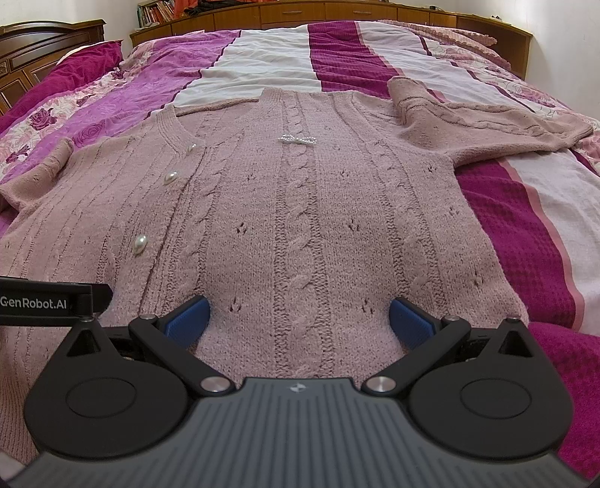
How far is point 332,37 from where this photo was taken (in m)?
0.815

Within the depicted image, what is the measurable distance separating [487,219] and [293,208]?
0.442 ft

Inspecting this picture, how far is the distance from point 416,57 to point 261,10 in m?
1.906

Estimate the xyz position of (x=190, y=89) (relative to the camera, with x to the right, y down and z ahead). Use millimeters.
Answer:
(-229, -303, 500)

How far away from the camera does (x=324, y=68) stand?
0.505 meters

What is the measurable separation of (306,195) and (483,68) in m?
0.833

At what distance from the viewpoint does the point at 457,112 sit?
0.965ft

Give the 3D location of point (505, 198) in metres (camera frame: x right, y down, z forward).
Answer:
(0.162, -0.028, 0.175)

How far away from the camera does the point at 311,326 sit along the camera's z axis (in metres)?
0.116

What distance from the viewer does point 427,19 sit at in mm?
1694

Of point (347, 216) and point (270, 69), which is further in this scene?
point (270, 69)

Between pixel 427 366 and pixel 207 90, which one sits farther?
pixel 207 90

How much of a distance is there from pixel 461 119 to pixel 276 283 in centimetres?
28.7

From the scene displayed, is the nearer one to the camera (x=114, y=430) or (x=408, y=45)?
(x=114, y=430)

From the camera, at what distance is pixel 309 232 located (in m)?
0.150

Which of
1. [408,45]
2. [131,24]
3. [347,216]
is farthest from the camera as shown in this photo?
[131,24]

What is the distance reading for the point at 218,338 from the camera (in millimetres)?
114

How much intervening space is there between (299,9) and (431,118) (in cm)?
231.7

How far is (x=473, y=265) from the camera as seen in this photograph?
0.444 feet

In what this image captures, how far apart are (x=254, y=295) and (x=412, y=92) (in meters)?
0.299

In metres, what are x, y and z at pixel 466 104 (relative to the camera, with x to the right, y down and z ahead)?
(0.231, -0.179, 0.307)

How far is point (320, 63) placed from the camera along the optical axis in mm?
558

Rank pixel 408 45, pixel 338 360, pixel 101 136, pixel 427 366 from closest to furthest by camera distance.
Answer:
1. pixel 427 366
2. pixel 338 360
3. pixel 101 136
4. pixel 408 45
